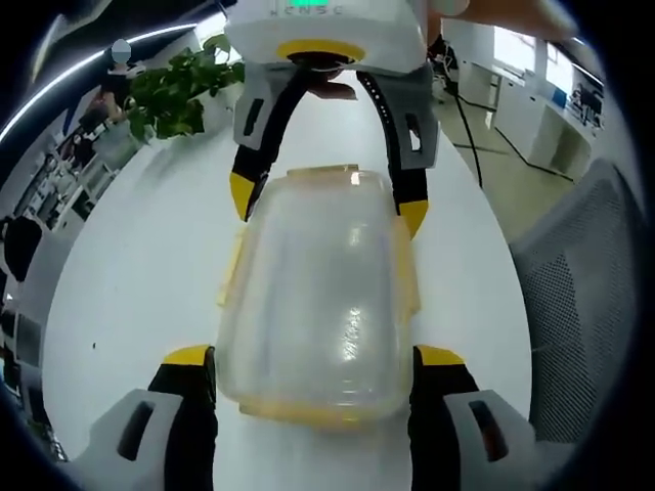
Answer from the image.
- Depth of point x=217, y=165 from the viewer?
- 0.366 metres.
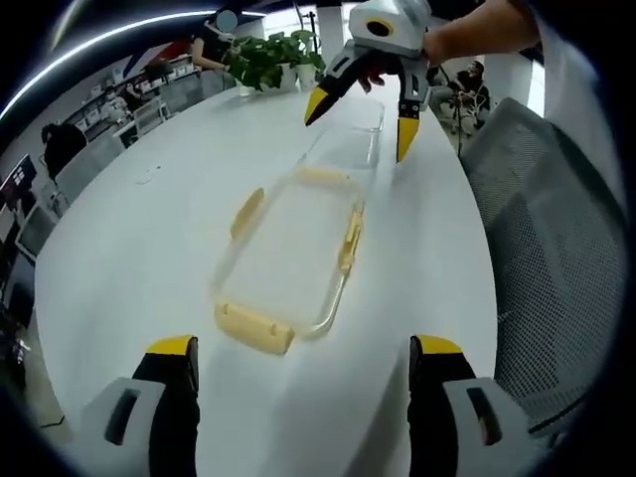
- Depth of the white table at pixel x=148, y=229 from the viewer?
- 0.232 metres.
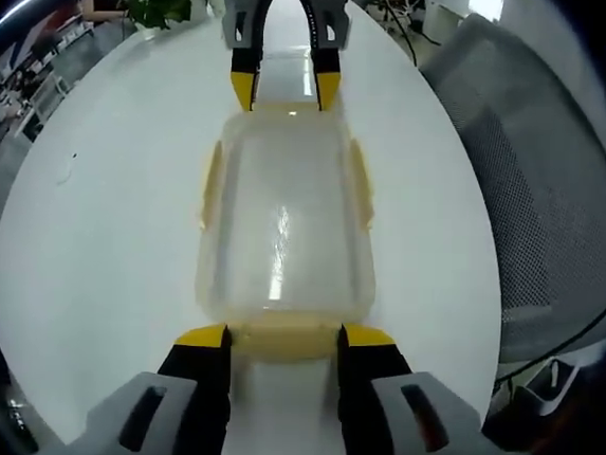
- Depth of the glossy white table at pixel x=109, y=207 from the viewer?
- 0.182 metres.
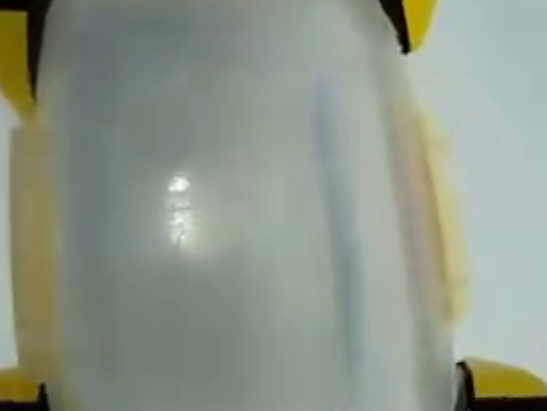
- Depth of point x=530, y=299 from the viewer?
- 0.197 metres.
